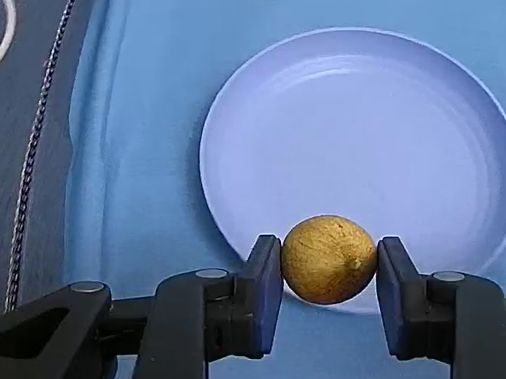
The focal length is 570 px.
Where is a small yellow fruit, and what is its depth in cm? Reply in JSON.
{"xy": [325, 251], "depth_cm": 14.1}
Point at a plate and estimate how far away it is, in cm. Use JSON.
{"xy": [368, 126], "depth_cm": 38.1}
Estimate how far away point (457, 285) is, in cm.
10.2
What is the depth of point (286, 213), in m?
0.342
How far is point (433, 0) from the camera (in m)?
0.466
